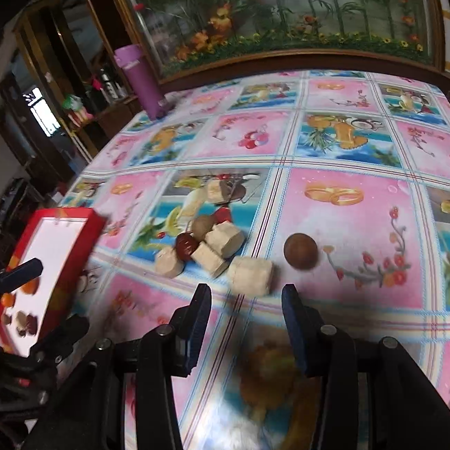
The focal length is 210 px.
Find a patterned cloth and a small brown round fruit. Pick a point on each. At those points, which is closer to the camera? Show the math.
Patterned cloth: pixel (368, 164), depth ≈ 18.5 cm
Small brown round fruit: pixel (299, 249), depth ≈ 13.6 cm
Comparison: 13.6 < 18.5
Closer: small brown round fruit
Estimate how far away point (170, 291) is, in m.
0.159
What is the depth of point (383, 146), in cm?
19.7
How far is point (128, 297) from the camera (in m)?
0.164
